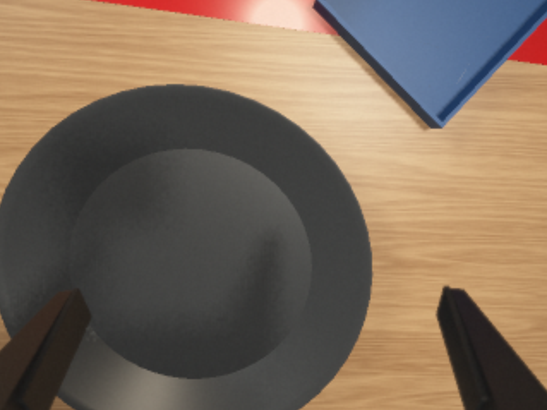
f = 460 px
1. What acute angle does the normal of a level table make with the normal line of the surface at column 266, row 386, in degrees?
30 deg
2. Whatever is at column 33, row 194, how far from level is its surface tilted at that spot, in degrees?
30 deg
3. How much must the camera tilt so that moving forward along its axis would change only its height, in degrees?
9 deg
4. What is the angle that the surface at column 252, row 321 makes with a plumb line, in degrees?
90 deg
